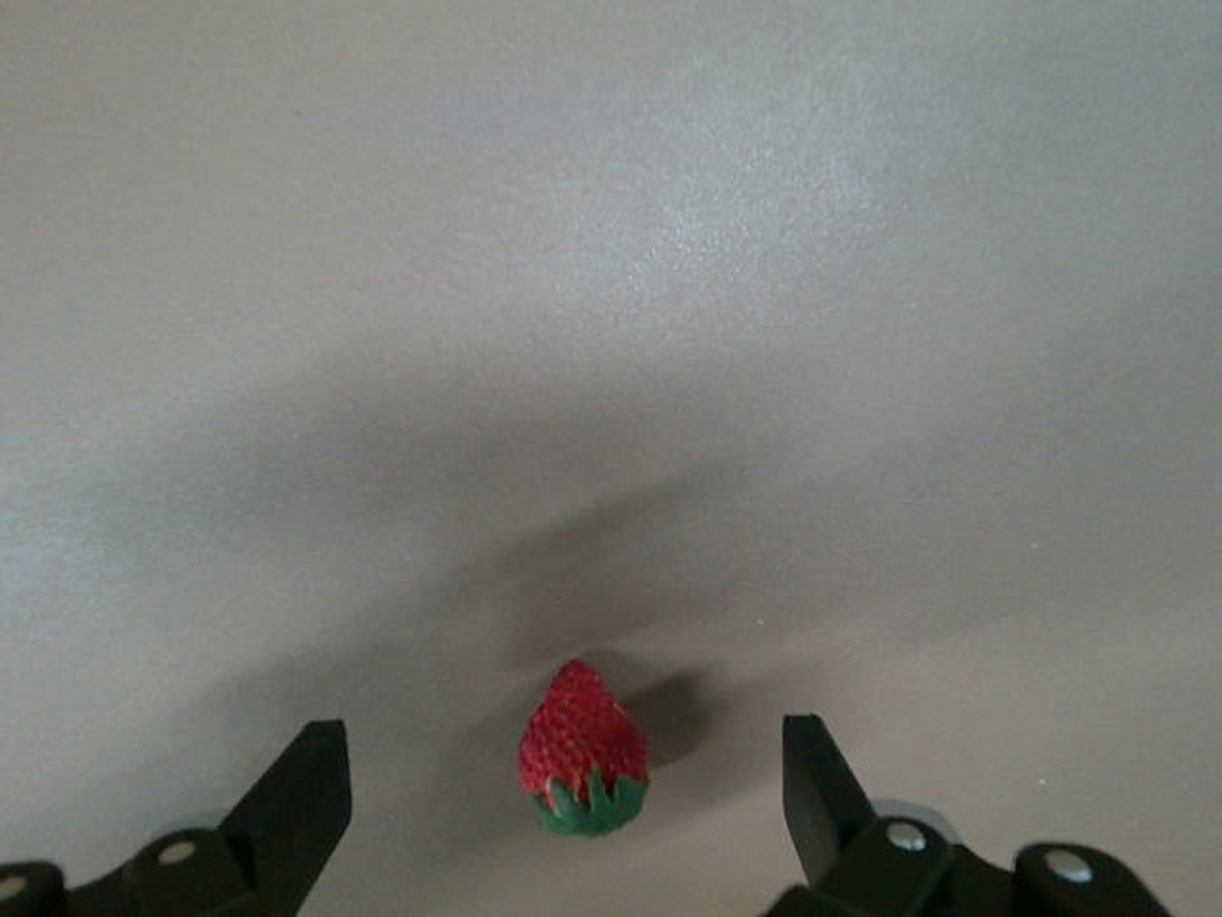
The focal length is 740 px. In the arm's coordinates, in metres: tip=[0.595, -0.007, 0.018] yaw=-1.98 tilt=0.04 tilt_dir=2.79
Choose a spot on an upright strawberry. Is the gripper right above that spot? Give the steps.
Upright strawberry: pixel (581, 747)
Going straight down, the gripper lands at: (572, 681)
Error right in the image ≈ 0.003 m
Error up in the image ≈ -0.012 m
Image right, in the arm's axes = (cos(yaw), sin(yaw)) = (cos(-1.98), sin(-1.98)) = (-0.398, -0.917)
Image up, in the arm's axes = (-sin(yaw), cos(yaw)) = (0.917, -0.398)
Move = error right × image right + error up × image up = 0.003 × (-0.398, -0.917) + (-0.012) × (0.917, -0.398) = (-0.012, 0.002) m
New position = tip + move = (0.595, -0.007) + (-0.012, 0.002) = (0.583, -0.005) m
Length of the move = √((-0.012)² + 0.002²) = 0.012 m
Lined up (within 0.02 m)? 0.012 < 0.02, so yes
